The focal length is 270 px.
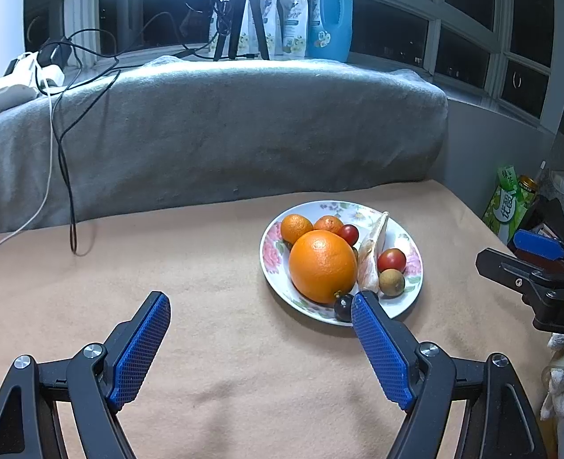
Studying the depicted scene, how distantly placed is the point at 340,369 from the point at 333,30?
26.78 inches

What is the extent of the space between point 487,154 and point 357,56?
31.36 inches

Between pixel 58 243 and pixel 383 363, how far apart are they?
0.398 metres

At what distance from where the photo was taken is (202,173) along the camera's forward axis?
34.7 centimetres

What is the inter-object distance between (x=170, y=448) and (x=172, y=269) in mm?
189

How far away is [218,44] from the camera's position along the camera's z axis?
1.223 feet

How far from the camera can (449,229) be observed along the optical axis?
371 millimetres

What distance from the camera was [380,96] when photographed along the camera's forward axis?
344 millimetres

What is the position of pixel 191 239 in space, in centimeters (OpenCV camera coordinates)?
(-11.0, 1.2, 31.9)

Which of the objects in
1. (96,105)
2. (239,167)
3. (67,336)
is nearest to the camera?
(67,336)

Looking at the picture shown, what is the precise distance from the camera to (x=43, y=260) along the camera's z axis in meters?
0.256

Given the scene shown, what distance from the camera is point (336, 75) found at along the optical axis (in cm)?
31.3

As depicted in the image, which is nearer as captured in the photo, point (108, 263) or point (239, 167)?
point (108, 263)

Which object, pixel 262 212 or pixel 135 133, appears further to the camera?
pixel 262 212

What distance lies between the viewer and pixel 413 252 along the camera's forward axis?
28.5cm

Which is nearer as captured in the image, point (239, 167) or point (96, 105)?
point (96, 105)

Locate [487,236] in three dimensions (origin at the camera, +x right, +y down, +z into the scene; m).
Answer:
(0.336, 0.014, 0.353)

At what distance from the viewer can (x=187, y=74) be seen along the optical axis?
10.32 inches

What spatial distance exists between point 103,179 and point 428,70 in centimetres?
151.3

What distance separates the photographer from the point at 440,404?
0.052 meters

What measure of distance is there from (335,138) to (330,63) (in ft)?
0.390

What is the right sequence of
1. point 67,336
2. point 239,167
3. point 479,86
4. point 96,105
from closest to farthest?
point 67,336
point 96,105
point 239,167
point 479,86

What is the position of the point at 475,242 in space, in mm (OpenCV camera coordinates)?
(302, 23, 348)
